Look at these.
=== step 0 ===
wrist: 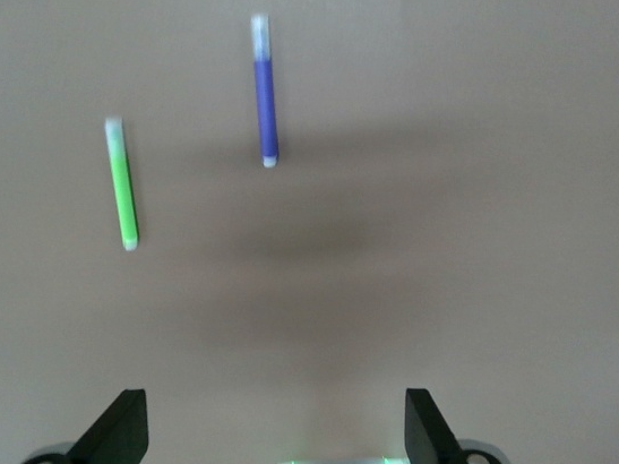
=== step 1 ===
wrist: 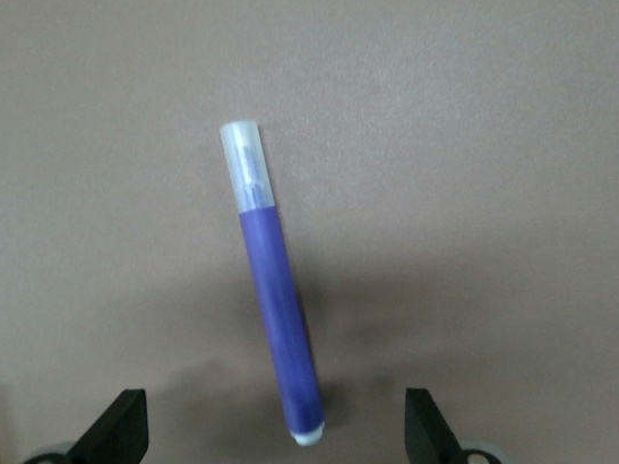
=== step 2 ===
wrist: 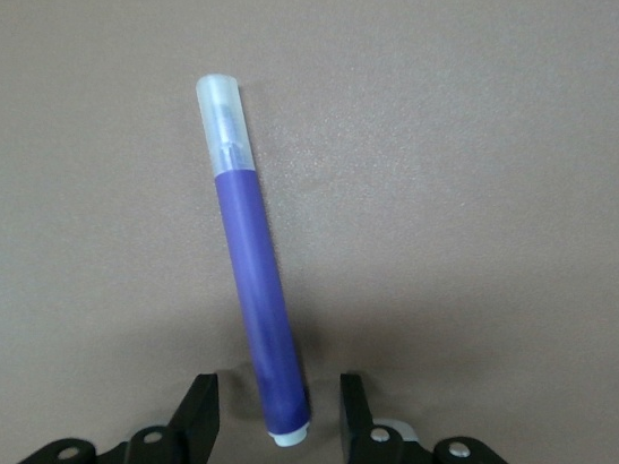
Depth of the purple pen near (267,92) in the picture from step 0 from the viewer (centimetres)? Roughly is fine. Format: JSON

{"estimate_cm": 40}

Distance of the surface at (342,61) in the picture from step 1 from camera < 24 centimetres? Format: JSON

{"estimate": true}

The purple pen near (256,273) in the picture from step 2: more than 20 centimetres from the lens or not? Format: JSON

{"estimate": false}

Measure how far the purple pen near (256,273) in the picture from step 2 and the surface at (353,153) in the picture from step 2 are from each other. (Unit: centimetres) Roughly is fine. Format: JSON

{"estimate_cm": 5}

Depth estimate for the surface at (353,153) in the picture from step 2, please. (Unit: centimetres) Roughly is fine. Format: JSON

{"estimate_cm": 15}

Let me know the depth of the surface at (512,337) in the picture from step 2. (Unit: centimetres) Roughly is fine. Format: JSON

{"estimate_cm": 15}

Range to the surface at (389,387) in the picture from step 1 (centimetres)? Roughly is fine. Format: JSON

{"estimate_cm": 18}

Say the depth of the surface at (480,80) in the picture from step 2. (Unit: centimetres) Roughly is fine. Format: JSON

{"estimate_cm": 15}

